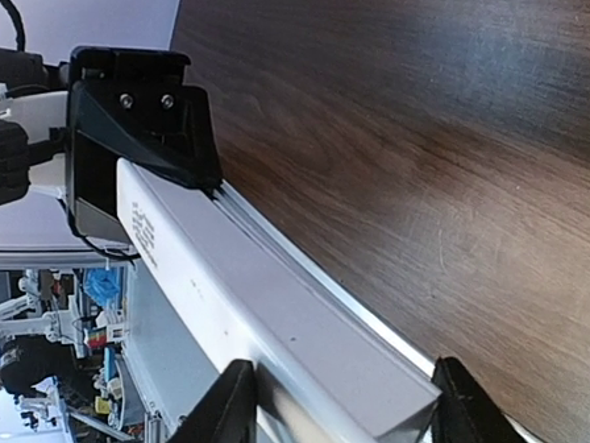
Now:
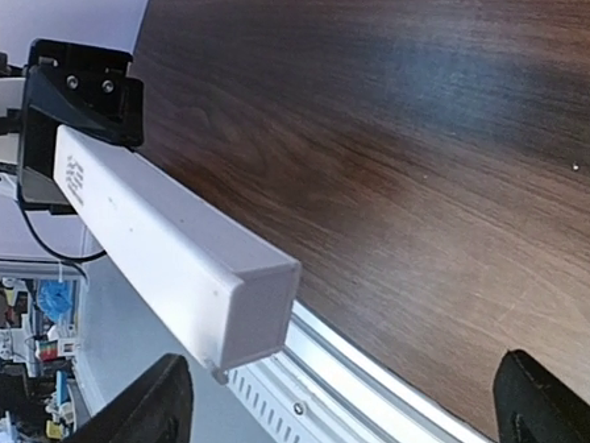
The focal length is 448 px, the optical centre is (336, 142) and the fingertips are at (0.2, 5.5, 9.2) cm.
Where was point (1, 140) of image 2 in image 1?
[46, 166]
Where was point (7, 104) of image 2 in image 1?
[49, 124]
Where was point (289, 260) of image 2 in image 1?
[427, 390]
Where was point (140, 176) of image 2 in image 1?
[228, 245]
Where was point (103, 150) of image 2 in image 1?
[176, 199]
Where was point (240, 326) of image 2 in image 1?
out of view
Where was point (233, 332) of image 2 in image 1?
out of view
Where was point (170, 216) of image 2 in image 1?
[278, 332]
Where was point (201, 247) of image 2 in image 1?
[330, 393]
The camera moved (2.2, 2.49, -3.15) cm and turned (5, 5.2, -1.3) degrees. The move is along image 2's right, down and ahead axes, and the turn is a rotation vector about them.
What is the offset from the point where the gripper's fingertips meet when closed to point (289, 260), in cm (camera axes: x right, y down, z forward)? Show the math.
Same point in image 1: (427, 390)
Lens distortion: too large to triangulate
Estimated depth ≈ 10.5 cm
Right of the camera = (x − centre x) × depth ÷ focal length = (289 − 336) × 10.5 ÷ 448 = -1.1 cm
Down from the camera = (y − centre y) × depth ÷ focal length = (260 − 142) × 10.5 ÷ 448 = 2.8 cm
From the fingertips = (right, down, depth) − fingertips = (-1.1, 2.8, 10.5) − (0.2, 5.5, 9.2) = (-1.3, -2.7, 1.3) cm
Is that point where the fingertips would close? no
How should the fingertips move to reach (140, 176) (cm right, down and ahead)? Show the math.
Same point in image 1: (228, 245)
Lens distortion: large, but it has little effect on this depth
With the camera's turn undone = (228, 245) rotated by (-5, -5.2, 1.3) degrees = (178, 287)
Disparity in y = 287 − 176 = 111 px
Pixels from centre = 287 − 142 = 145 px
Depth = (focal length × move down − pixels from centre × move ahead) ÷ disparity = (448 × 2.49 − 145 × (-3.15)) ÷ 111 = (1115.52 − (-456.75)) ÷ 111 = 1572.27 ÷ 111 = 14.2 cm
Right of the camera ≈ -6.7 cm
Down from the camera ≈ 1.1 cm
From the fingertips = (right, down, depth) − fingertips = (-6.7, 1.1, 14.2) − (0.2, 5.5, 9.2) = (-6.9, -4.4, 5.0) cm
Is that point where the fingertips would close? no
